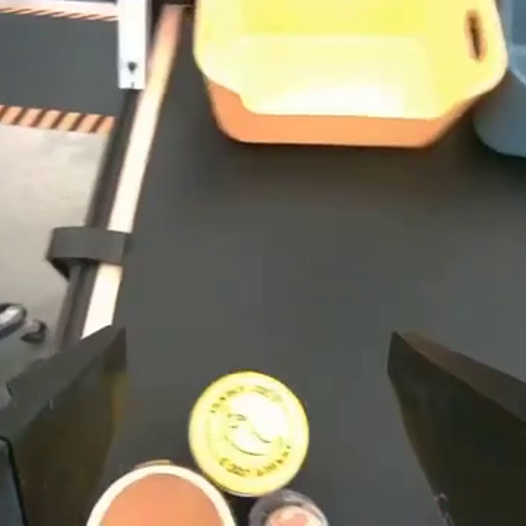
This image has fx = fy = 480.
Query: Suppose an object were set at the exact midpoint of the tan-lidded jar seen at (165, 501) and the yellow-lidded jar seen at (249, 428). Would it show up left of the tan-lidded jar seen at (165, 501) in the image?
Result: no
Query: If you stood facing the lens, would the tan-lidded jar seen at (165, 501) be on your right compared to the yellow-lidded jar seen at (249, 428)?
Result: yes
